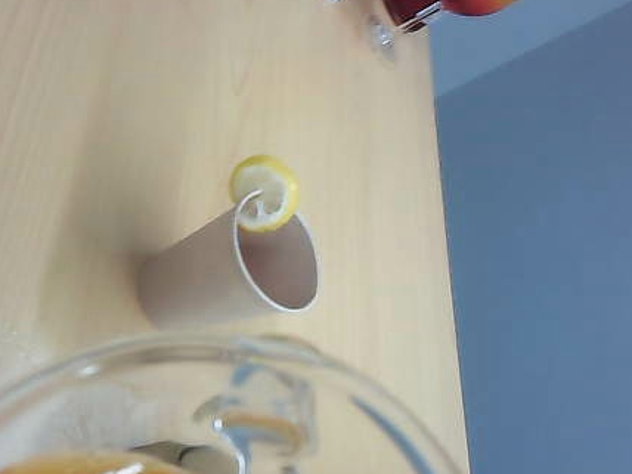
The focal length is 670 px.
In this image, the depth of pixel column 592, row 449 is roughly 161.9 cm.
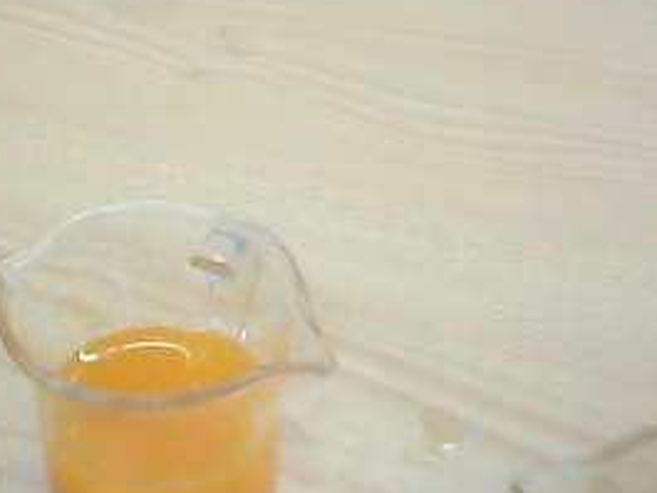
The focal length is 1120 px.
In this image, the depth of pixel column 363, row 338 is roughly 29.9 cm.
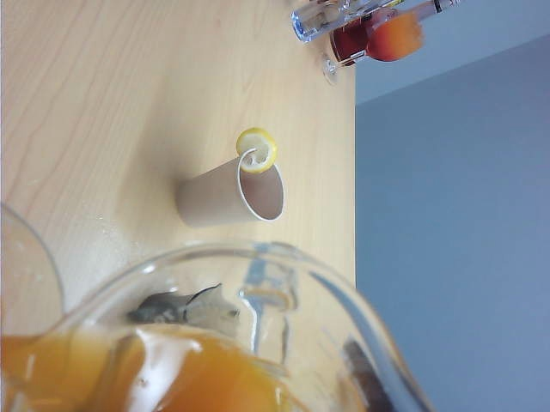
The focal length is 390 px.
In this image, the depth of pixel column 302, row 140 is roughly 68.7 cm.
